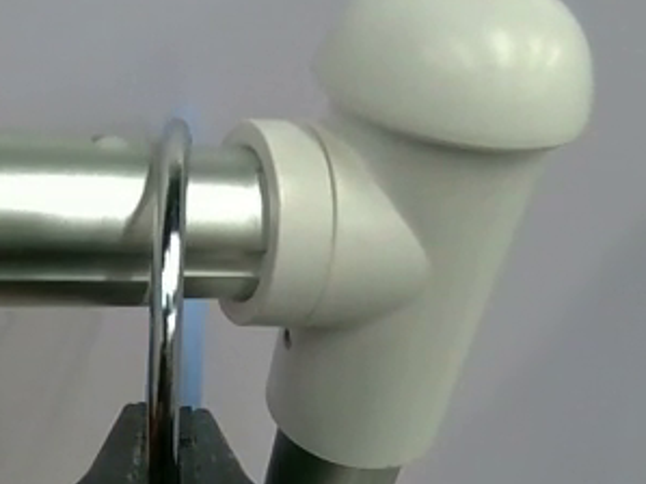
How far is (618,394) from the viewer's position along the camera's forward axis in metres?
0.629

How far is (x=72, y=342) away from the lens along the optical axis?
38.0 centimetres

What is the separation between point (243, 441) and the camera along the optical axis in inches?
18.57

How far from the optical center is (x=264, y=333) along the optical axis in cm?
43.4

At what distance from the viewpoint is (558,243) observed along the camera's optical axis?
1.652 feet

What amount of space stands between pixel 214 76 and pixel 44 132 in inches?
2.89

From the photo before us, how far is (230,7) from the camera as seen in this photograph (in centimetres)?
33.8

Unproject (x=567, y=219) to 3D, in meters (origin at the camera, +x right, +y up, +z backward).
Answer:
(0.133, 0.011, -0.497)

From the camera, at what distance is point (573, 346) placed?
0.570 metres

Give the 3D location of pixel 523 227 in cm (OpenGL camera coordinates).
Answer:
(10.7, 0.6, -48.4)

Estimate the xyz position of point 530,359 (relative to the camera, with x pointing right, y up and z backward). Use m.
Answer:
(0.129, -0.076, -0.556)

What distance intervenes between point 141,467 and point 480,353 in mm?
439

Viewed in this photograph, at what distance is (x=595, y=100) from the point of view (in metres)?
0.471

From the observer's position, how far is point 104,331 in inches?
15.18
